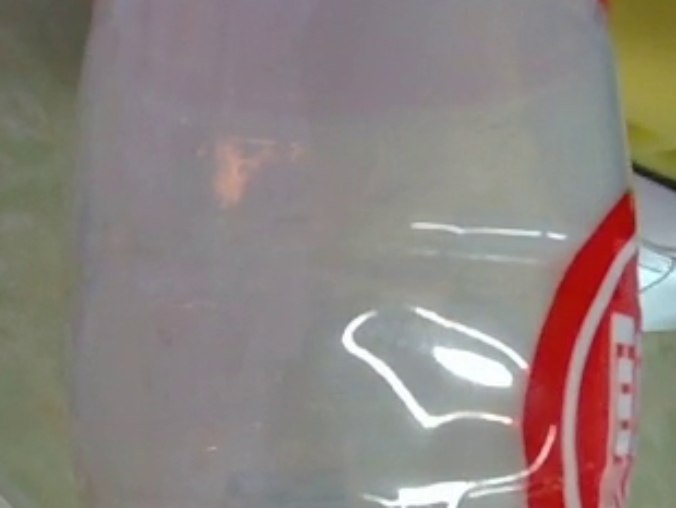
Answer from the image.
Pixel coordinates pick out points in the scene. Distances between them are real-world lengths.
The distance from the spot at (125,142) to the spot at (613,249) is 4 cm.
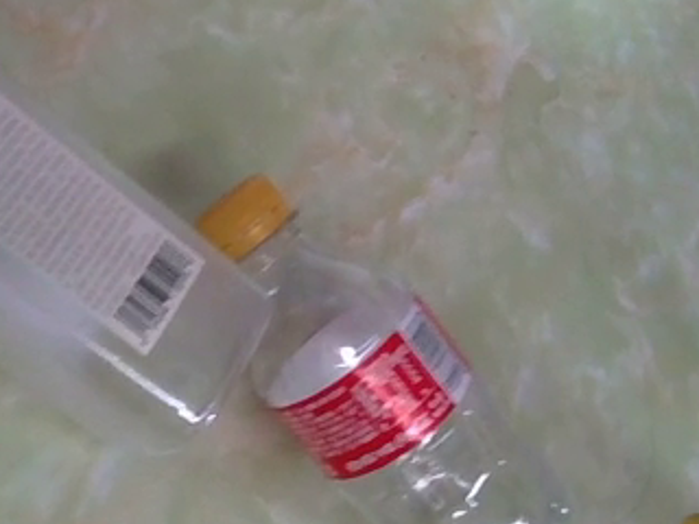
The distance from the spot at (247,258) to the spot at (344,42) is 14 cm.
